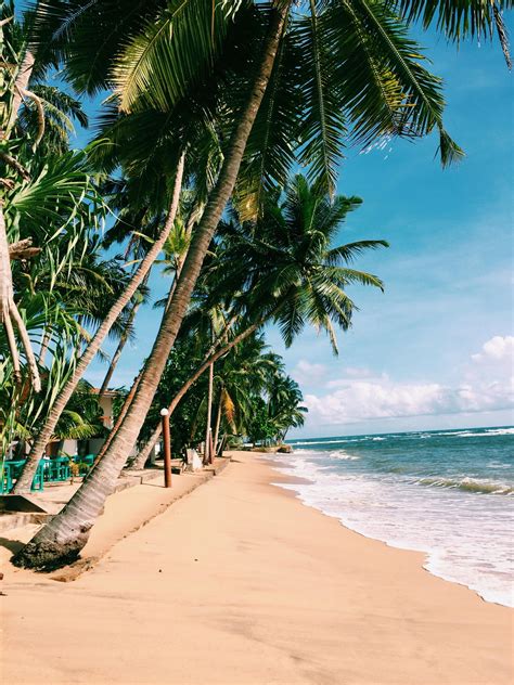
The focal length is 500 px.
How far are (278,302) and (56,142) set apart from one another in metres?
8.82

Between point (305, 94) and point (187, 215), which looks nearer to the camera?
point (305, 94)

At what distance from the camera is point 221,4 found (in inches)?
232

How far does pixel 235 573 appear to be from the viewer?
527 centimetres

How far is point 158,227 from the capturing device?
1764 centimetres

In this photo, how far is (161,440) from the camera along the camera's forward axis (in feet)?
107

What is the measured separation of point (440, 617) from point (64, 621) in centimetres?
314

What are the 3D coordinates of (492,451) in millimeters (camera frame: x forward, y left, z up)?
(41906, -19755, -9128)

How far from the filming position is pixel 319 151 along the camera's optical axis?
793 centimetres

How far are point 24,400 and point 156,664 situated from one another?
2.18 meters

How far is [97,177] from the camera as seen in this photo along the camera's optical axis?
14.5ft

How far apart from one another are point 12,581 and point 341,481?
56.4ft

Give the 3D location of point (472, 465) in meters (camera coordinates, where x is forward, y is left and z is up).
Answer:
(28.02, -12.05, -6.89)

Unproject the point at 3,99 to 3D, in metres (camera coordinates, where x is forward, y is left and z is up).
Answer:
(4.09, 2.07, 1.99)

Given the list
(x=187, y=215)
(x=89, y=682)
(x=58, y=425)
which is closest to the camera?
(x=89, y=682)

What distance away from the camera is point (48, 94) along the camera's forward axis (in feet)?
53.7

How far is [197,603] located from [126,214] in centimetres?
1600

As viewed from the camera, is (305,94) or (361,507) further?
(361,507)

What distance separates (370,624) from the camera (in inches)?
156

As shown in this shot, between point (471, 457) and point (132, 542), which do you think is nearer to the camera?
point (132, 542)

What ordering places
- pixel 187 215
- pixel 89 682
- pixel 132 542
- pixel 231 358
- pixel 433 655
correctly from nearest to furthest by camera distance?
pixel 89 682, pixel 433 655, pixel 132 542, pixel 187 215, pixel 231 358

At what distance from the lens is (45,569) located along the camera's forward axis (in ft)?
15.3

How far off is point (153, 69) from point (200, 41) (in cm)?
75
